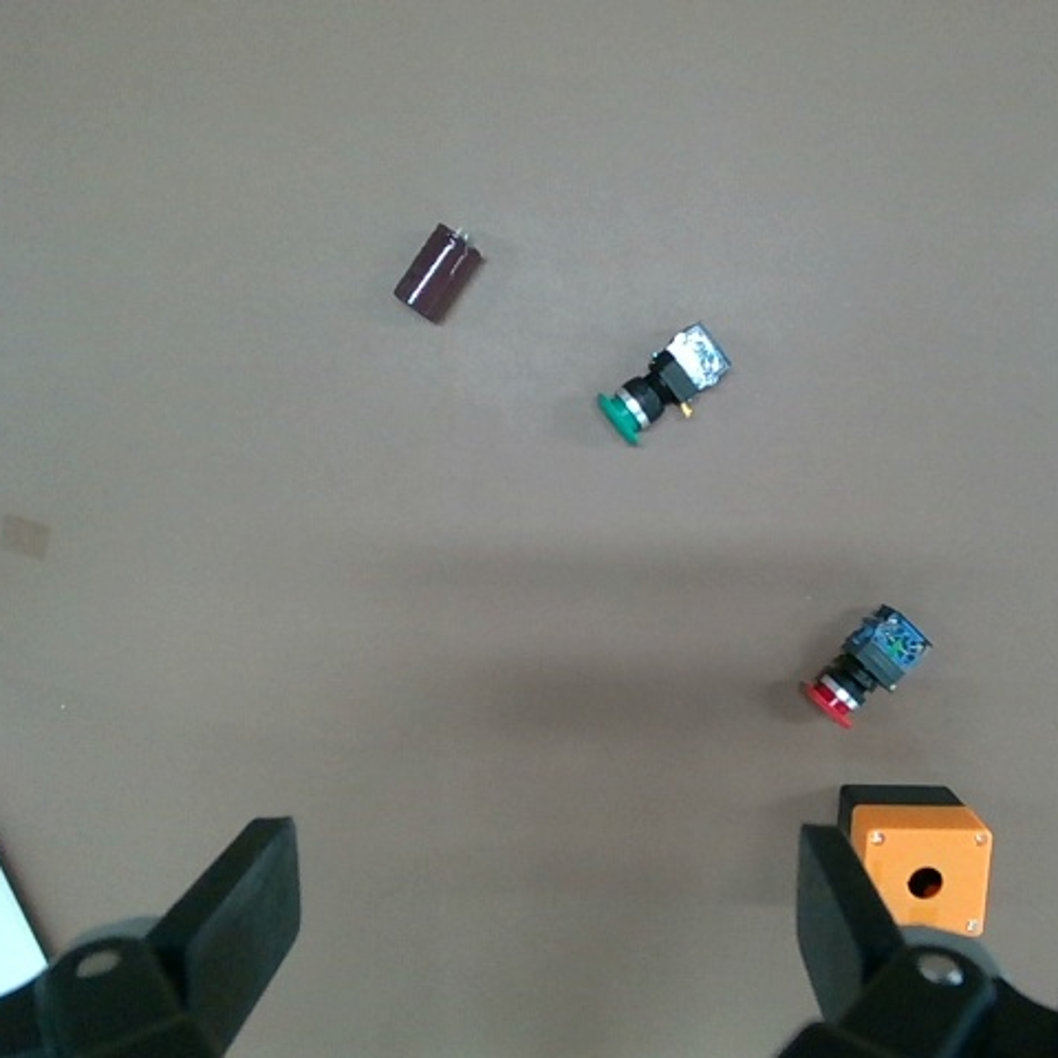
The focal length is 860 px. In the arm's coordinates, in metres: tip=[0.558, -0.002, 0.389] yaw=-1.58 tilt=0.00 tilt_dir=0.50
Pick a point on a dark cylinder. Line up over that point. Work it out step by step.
Dark cylinder: at (437, 274)
Going straight down, the gripper lands at: (590, 557)
Error right in the image ≈ -0.086 m
Error up in the image ≈ 0.173 m
Image right, in the arm's axes = (cos(yaw), sin(yaw)) = (cos(-1.58), sin(-1.58)) = (-0.009, -1.000)
Image up, in the arm's axes = (-sin(yaw), cos(yaw)) = (1.000, -0.009)
Move = error right × image right + error up × image up = -0.086 × (-0.009, -1.000) + 0.173 × (1.000, -0.009) = (0.174, 0.084) m
Goal = tip + move = (0.558, -0.002) + (0.174, 0.084) = (0.732, 0.082) m
Length of the move = √(0.174² + 0.084²) = 0.193 m
Lined up to begin with (within 0.02 m)? 0.193 ≥ 0.02, so no
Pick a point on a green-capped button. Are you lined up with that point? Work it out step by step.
Green-capped button: at (664, 389)
Going straight down, the gripper lands at: (590, 557)
Error right in the image ≈ 0.047 m
Error up in the image ≈ 0.105 m
Image right, in the arm's axes = (cos(yaw), sin(yaw)) = (cos(-1.58), sin(-1.58)) = (-0.009, -1.000)
Image up, in the arm's axes = (-sin(yaw), cos(yaw)) = (1.000, -0.009)
Move = error right × image right + error up × image up = 0.047 × (-0.009, -1.000) + 0.105 × (1.000, -0.009) = (0.105, -0.048) m
Goal = tip + move = (0.558, -0.002) + (0.105, -0.048) = (0.663, -0.050) m
Length of the move = √(0.105² + (-0.048)²) = 0.115 m
Lined up (within 0.02 m)? 0.115 ≥ 0.02, so no
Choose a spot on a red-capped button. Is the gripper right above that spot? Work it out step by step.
Red-capped button: at (865, 664)
Going straight down, the gripper lands at: (590, 557)
Error right in the image ≈ 0.172 m
Error up in the image ≈ -0.066 m
Image right, in the arm's axes = (cos(yaw), sin(yaw)) = (cos(-1.58), sin(-1.58)) = (-0.009, -1.000)
Image up, in the arm's axes = (-sin(yaw), cos(yaw)) = (1.000, -0.009)
Move = error right × image right + error up × image up = 0.172 × (-0.009, -1.000) + (-0.066) × (1.000, -0.009) = (-0.068, -0.171) m
Goal = tip + move = (0.558, -0.002) + (-0.068, -0.171) = (0.490, -0.173) m
Length of the move = √((-0.068)² + (-0.171)²) = 0.184 m
Lined up (within 0.02 m)? 0.184 ≥ 0.02, so no
